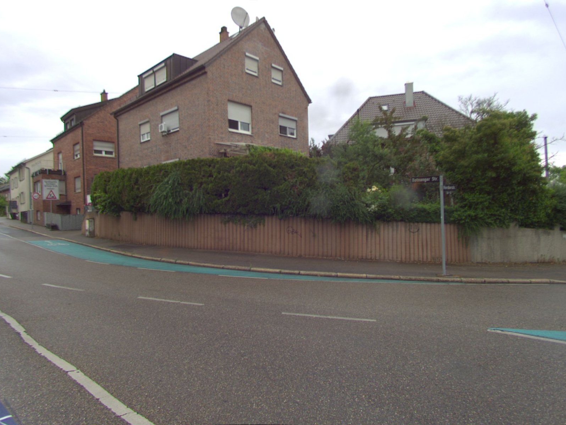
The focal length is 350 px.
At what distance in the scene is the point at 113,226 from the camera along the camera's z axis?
19.4m

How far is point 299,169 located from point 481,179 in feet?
23.4

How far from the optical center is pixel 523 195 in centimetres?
1505

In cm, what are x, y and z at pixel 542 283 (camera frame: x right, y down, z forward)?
(721, 192, 1047)

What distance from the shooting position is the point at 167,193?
15.4 meters

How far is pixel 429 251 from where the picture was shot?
14.7 meters

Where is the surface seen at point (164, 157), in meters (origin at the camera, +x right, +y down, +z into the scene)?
(-7.03, -3.19, 20.45)

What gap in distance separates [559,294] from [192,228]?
41.7ft

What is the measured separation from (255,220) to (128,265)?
210 inches

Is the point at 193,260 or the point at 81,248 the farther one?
the point at 81,248

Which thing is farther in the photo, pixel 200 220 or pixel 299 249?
pixel 200 220

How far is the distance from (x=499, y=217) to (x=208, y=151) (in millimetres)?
13271

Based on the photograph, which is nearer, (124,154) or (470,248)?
(470,248)

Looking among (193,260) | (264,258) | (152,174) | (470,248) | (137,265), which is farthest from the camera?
(152,174)

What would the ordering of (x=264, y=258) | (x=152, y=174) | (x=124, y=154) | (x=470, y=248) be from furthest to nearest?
(x=124, y=154), (x=152, y=174), (x=470, y=248), (x=264, y=258)

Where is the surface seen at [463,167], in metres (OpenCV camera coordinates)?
(6.83, -1.65, 14.03)

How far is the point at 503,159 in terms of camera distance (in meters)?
13.8

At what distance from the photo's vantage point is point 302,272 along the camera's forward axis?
10.8 meters

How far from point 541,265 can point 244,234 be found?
1205 cm

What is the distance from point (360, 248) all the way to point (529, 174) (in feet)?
23.4

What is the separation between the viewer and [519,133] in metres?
15.5

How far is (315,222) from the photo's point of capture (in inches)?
575

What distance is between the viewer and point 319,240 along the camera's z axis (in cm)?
1455
